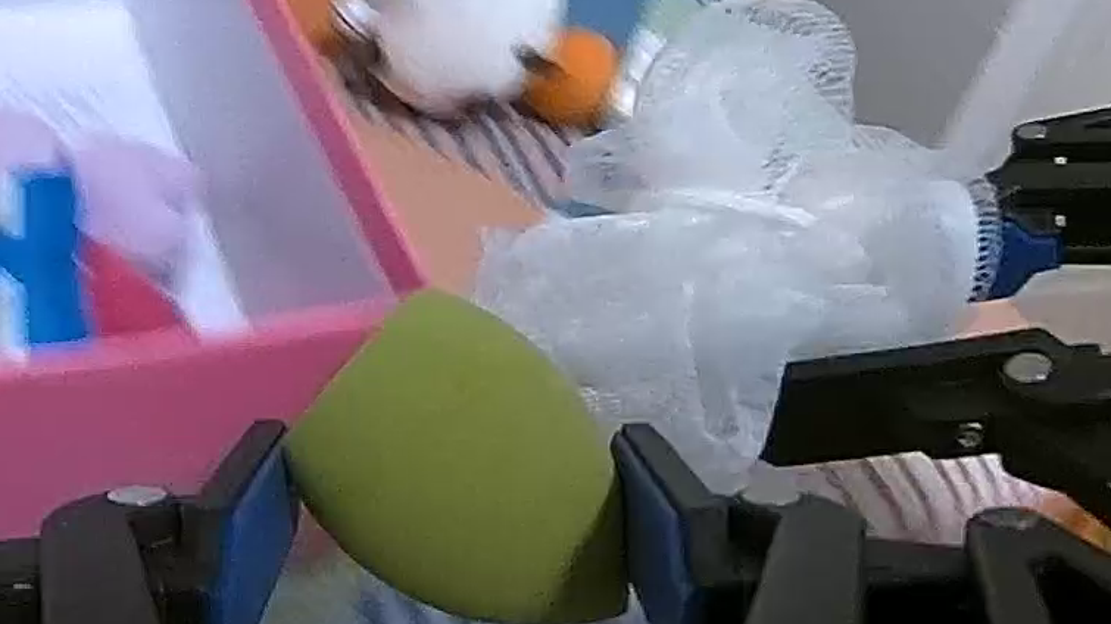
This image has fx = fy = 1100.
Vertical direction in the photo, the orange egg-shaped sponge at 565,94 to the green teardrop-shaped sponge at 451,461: down.
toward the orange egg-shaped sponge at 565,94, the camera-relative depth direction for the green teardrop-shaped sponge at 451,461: farther
